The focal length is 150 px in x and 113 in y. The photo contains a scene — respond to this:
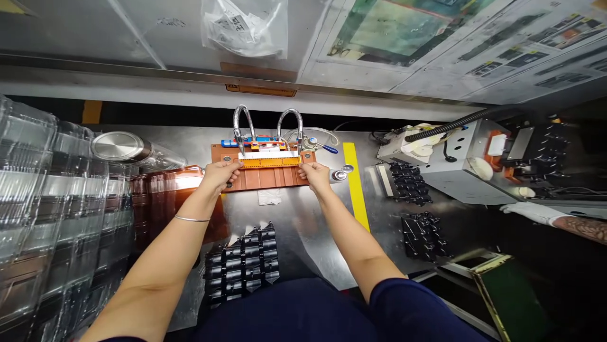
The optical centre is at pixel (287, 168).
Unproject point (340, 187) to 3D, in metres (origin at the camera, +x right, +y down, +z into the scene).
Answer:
(0.200, 0.095, 0.564)

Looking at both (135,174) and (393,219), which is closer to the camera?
(135,174)

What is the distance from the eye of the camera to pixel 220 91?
314 mm

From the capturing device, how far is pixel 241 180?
406 mm

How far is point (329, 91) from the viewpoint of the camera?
32.9cm

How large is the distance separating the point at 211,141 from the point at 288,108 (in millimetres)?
285

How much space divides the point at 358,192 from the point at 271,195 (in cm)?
32.9

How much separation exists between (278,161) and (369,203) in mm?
413

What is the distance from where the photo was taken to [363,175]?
585 millimetres

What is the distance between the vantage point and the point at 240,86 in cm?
30.7

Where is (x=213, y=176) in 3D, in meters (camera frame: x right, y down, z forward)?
(-0.156, 0.021, 0.315)

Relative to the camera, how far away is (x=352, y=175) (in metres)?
0.57

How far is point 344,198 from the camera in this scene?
0.55 m

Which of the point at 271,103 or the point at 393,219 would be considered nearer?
the point at 271,103

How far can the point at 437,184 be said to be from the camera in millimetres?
577

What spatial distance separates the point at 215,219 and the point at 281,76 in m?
0.49

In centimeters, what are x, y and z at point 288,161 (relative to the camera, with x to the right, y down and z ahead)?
(0.3, -2.6, 41.1)

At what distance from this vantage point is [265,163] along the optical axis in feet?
1.30

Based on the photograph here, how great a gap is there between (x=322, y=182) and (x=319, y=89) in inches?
10.77

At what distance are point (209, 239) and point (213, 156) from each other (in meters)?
0.32
